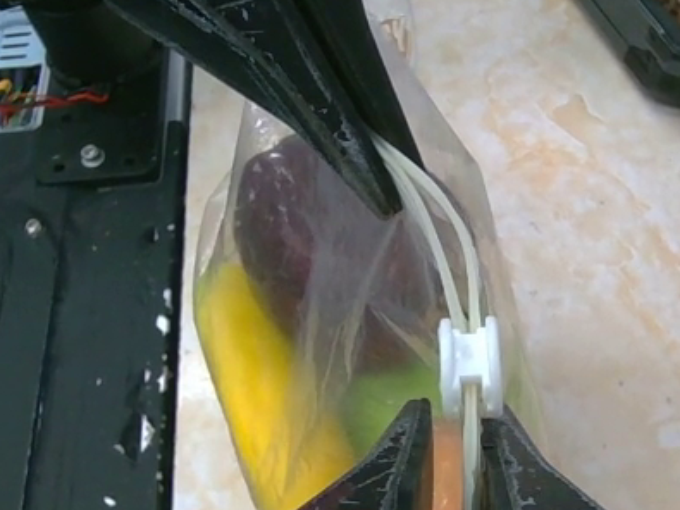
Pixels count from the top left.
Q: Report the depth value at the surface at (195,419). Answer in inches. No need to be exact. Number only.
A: 15
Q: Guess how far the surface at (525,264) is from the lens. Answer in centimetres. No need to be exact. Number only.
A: 41
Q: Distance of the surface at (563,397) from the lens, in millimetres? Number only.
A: 365
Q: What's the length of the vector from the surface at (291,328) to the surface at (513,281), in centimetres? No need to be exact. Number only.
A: 20
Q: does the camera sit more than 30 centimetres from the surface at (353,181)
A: No.
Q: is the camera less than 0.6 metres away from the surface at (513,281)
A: Yes.
